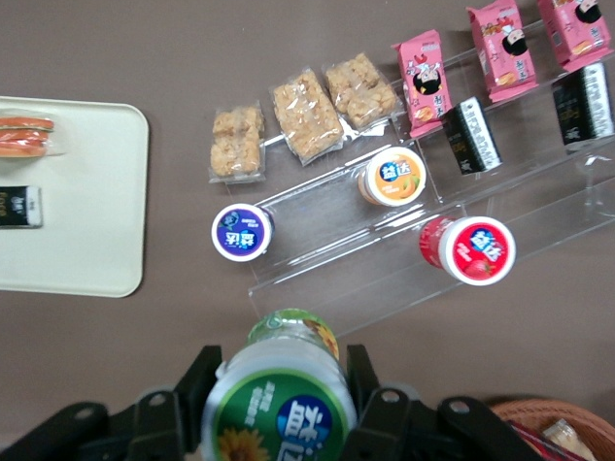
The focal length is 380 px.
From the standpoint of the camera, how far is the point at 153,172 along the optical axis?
1.713 feet

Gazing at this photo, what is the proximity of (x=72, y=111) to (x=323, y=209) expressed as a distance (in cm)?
37.4

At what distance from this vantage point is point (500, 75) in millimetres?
444

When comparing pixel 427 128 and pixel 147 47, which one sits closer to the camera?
pixel 427 128

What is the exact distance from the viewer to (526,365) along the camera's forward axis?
0.528 metres

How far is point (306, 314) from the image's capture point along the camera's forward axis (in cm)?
20.1

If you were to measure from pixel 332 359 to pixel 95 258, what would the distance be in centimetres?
49.4

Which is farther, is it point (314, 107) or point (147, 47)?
point (147, 47)

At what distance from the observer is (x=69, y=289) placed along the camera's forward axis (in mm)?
527

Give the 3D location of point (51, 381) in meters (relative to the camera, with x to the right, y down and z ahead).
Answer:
(-0.366, 0.217, 0.534)

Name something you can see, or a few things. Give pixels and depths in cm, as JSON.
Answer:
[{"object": "green gum", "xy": [281, 385], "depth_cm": 12.4}, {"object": "tray", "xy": [82, 201], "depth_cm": 52.2}]

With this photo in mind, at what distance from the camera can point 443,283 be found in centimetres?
52.0

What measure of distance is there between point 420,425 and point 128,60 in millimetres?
578

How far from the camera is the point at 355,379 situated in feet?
0.395

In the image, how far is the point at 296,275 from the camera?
524mm

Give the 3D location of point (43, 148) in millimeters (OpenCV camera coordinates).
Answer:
(-365, -114, 515)

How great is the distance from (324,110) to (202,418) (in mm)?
411
